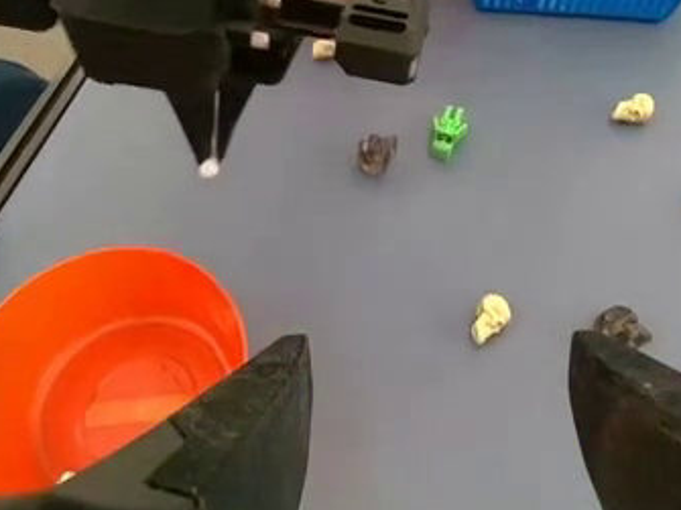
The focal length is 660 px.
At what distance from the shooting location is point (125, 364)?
1.049 feet

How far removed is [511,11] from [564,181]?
0.14 meters

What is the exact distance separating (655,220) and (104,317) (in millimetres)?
286

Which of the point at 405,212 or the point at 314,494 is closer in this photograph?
the point at 314,494

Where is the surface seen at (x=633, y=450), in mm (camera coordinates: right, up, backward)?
(37, -25, -82)

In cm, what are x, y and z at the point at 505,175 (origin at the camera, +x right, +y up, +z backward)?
(9.2, 4.4, -36.7)

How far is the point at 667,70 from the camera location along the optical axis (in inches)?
15.92

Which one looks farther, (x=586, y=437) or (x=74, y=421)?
(x=74, y=421)

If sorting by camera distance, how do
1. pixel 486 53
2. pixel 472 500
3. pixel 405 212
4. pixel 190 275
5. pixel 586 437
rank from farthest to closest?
pixel 486 53
pixel 405 212
pixel 190 275
pixel 472 500
pixel 586 437

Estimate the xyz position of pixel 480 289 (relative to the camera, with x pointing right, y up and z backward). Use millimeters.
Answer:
(71, -17, -329)

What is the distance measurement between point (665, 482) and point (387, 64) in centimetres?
20.7

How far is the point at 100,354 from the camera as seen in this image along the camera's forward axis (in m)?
0.32

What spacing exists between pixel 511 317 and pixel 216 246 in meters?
0.16

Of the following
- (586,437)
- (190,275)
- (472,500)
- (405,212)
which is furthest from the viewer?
(405,212)

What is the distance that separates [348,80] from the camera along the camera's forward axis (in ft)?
1.36

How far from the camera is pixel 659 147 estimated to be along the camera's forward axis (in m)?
0.37

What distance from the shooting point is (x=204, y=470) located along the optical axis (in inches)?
2.54

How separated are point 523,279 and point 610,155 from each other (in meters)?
0.10

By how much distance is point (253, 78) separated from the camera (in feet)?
0.90

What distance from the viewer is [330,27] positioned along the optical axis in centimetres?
26.6

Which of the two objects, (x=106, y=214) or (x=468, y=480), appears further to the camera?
(x=106, y=214)

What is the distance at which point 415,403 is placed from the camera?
0.985 feet

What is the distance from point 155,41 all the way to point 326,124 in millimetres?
195
